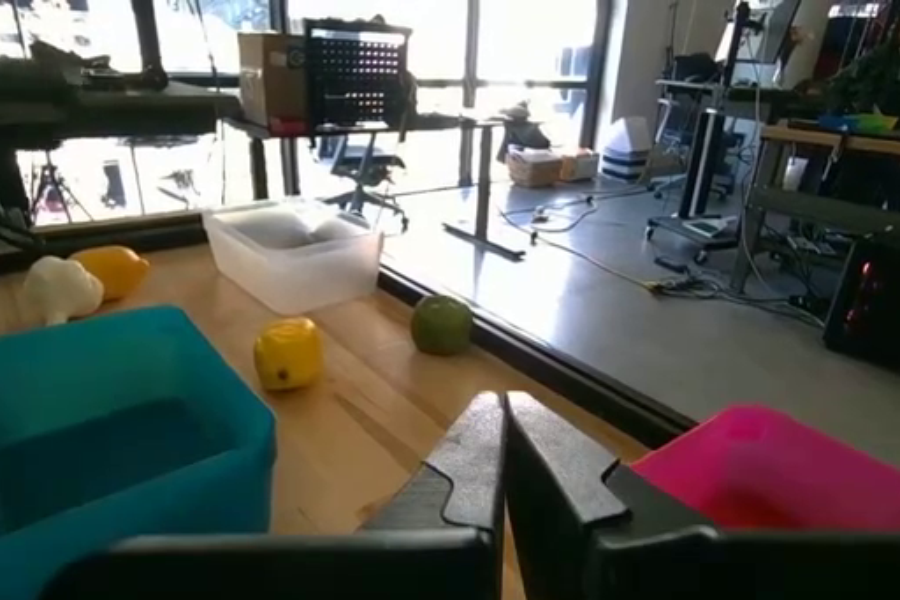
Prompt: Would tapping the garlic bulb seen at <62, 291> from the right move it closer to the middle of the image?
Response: no

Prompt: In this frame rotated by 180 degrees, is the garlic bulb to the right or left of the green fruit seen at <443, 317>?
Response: right

